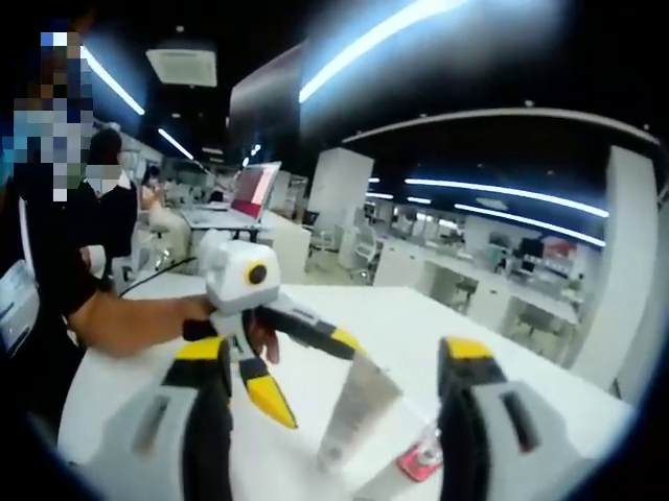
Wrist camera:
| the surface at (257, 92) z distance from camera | 714 mm |
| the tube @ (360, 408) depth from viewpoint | 144 mm |
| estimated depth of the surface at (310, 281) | 3086 mm |
